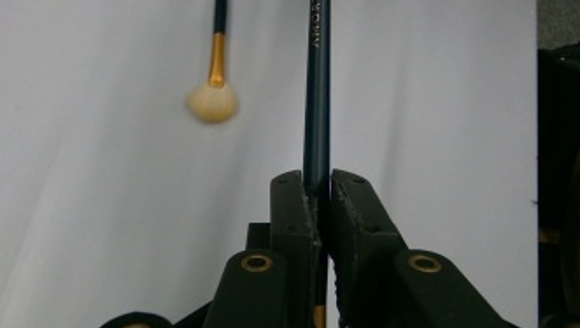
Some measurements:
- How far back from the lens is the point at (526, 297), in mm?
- ~189 millimetres
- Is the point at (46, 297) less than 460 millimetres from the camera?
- yes
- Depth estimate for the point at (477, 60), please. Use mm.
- ~230 millimetres
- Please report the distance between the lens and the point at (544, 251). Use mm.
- ~302 millimetres
